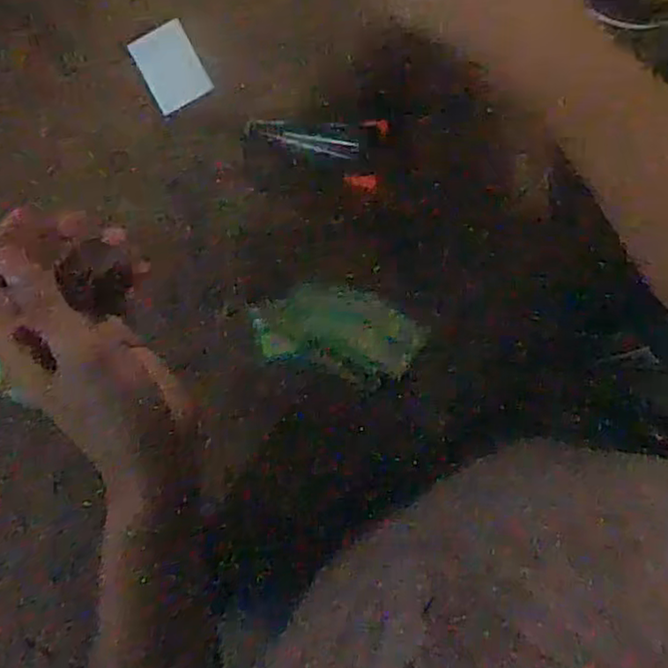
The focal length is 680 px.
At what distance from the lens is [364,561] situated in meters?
0.430

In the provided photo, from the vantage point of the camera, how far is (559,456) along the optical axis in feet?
1.371

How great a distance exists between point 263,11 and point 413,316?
0.725ft

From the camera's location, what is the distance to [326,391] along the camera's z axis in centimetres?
43.6

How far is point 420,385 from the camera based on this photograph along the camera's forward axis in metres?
0.434

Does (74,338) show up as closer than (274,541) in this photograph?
Yes

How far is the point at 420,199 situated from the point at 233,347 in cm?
15.0

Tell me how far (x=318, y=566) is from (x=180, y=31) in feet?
1.173

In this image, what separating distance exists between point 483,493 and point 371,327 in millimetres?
128

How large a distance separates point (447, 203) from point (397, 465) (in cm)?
17.1

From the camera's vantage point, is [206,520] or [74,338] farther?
[206,520]

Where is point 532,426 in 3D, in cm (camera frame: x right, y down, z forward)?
(12.5, 5.8, 42.4)

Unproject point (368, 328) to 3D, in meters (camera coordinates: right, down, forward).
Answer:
(0.022, -0.004, 0.434)

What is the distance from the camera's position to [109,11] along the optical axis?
424mm

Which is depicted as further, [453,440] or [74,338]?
[453,440]

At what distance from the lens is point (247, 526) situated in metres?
0.411

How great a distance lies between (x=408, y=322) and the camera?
0.431m

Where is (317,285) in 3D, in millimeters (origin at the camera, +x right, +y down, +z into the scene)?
(-10, -31, 435)

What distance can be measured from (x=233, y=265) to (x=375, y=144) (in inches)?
4.63

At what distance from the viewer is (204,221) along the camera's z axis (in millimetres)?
429

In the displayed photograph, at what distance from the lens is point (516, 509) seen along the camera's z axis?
423 millimetres
